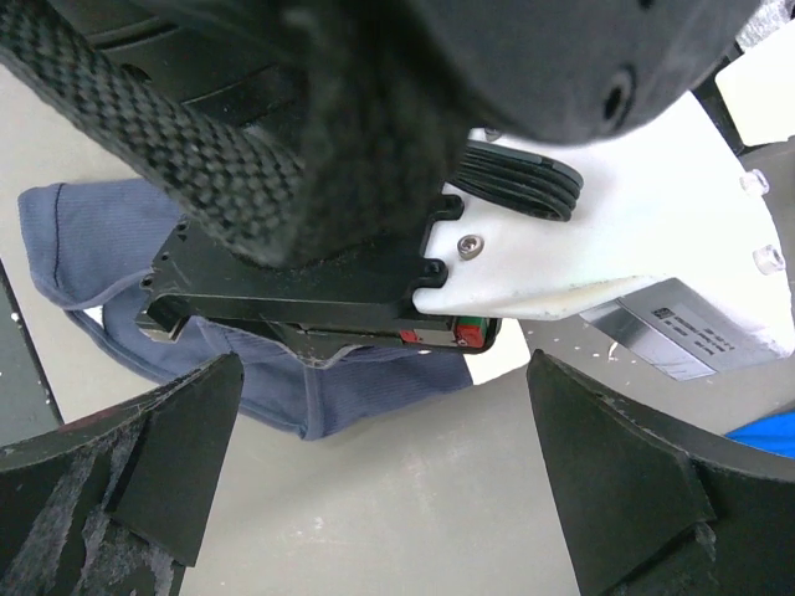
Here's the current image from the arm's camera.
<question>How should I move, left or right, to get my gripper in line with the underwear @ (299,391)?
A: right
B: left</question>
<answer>B</answer>
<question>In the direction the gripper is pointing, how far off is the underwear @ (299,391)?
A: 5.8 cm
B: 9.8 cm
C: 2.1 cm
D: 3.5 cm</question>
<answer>A</answer>
